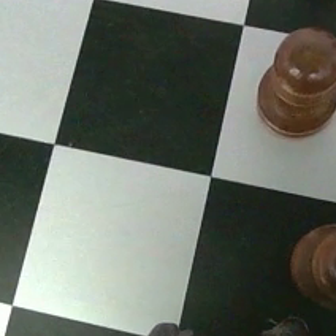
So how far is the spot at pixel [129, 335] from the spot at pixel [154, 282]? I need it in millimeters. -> 11 mm
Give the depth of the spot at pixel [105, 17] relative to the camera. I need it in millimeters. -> 129 mm
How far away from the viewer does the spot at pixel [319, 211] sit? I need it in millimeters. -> 117 mm
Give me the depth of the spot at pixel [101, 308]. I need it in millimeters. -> 119 mm
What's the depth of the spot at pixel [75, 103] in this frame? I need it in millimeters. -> 126 mm
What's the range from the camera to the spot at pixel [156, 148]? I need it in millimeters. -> 123 mm
